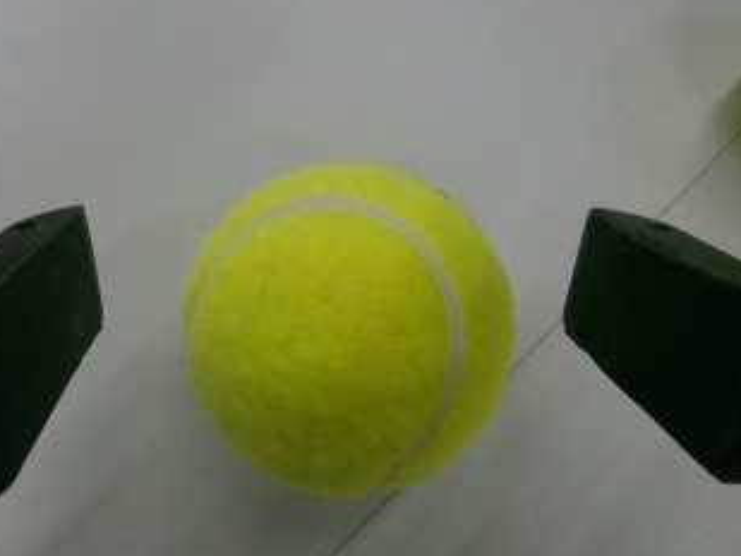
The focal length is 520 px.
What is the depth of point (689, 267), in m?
0.069
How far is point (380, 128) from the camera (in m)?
0.152
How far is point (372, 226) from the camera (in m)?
0.082
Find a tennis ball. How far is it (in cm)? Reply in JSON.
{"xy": [346, 305], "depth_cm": 7.8}
